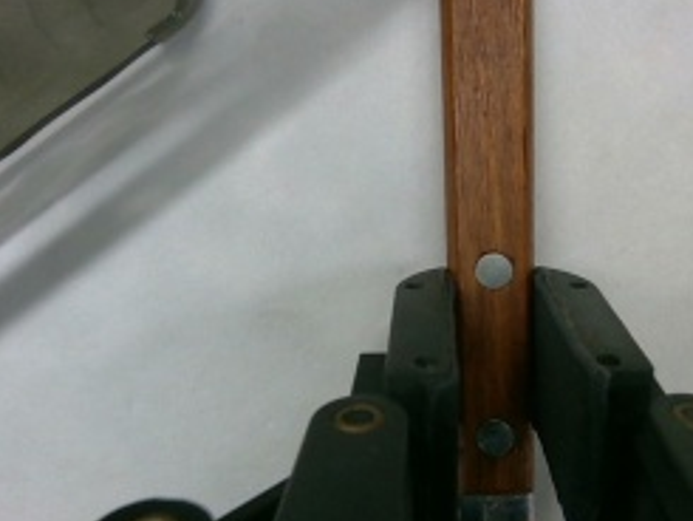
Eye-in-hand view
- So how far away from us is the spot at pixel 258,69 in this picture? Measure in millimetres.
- Looks like 118 mm.
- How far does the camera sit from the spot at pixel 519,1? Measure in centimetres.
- Somewhere near 8.7 cm.
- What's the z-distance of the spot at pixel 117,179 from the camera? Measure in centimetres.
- I'd say 12.1 cm.
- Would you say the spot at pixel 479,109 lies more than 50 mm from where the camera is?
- Yes
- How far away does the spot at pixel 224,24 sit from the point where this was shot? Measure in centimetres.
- About 12.0 cm.
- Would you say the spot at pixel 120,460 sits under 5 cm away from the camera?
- No
